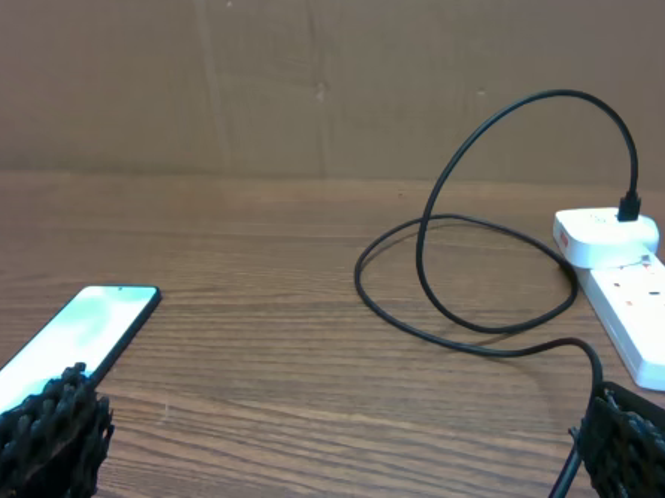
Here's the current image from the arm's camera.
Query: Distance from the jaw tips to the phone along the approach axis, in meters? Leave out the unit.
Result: 0.229
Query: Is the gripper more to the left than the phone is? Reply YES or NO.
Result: NO
